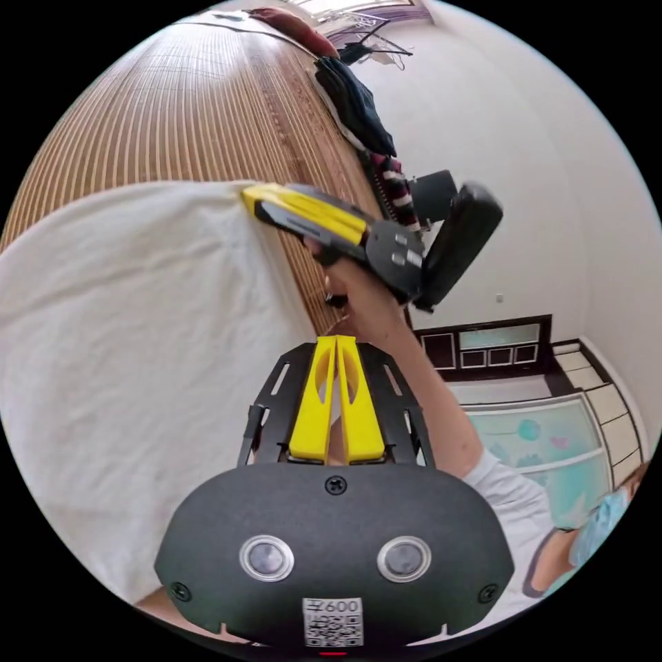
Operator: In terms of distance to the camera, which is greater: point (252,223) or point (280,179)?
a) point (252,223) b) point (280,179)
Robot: b
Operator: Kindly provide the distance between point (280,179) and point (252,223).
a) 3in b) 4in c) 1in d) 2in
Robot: b
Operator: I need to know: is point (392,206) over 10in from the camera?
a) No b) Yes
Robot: b
